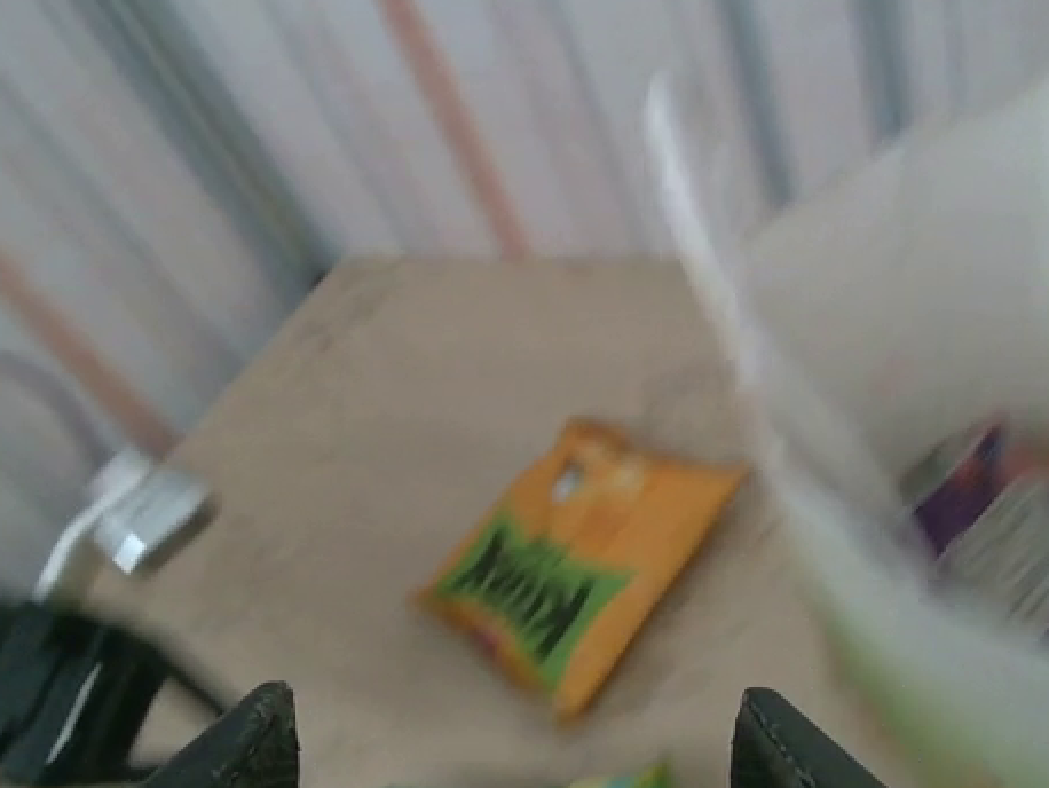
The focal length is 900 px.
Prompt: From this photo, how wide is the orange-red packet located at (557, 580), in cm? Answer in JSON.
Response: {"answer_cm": 15.1}

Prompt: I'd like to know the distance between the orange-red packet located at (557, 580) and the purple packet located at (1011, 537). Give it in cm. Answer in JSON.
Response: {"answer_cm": 24.4}

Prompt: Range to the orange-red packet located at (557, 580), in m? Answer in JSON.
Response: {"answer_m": 0.513}

